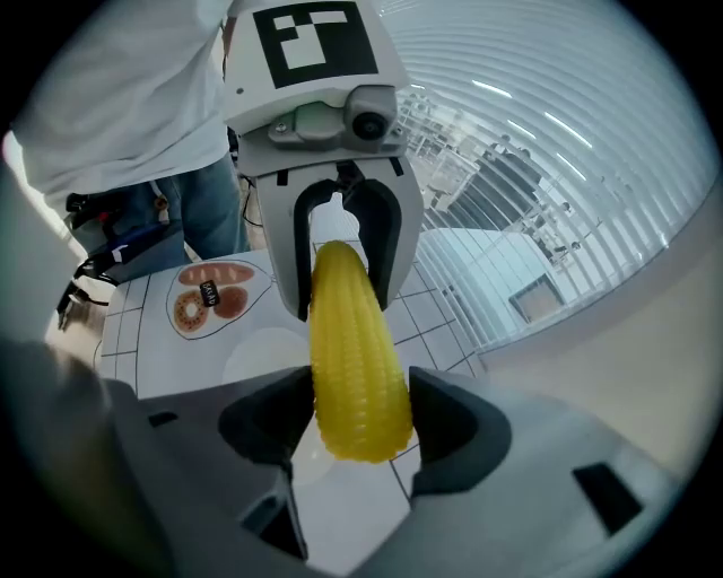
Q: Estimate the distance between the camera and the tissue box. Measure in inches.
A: I don't see the tissue box anywhere in the frame.
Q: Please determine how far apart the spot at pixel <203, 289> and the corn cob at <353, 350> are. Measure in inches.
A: 9.7 in
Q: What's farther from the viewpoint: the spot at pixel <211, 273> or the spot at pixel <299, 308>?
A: I'd go with the spot at pixel <211, 273>.
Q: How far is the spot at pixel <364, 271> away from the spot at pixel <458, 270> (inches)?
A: Roughly 12.5 in in a straight line.
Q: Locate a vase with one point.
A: I don't see any vase in this image.
